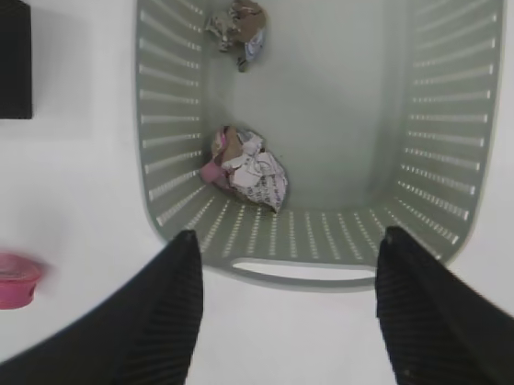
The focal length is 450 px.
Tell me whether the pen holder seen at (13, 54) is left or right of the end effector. Left for the pen holder seen at (13, 54).
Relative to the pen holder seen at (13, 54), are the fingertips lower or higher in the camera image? The fingertips are lower in the camera image.
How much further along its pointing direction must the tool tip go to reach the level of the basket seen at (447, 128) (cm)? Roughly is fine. About 12 cm along the axis.
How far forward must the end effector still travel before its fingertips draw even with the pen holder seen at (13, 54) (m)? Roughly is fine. Something like 0.16 m.
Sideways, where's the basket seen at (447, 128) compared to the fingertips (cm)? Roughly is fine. From here, 8 cm to the right.
